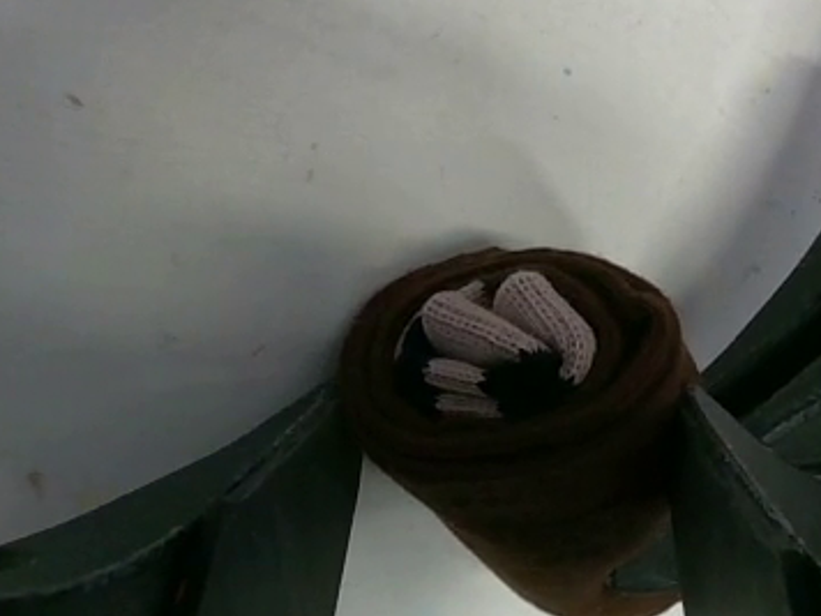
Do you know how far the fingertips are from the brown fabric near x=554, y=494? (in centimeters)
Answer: 1.9
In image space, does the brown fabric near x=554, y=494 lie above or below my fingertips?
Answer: below
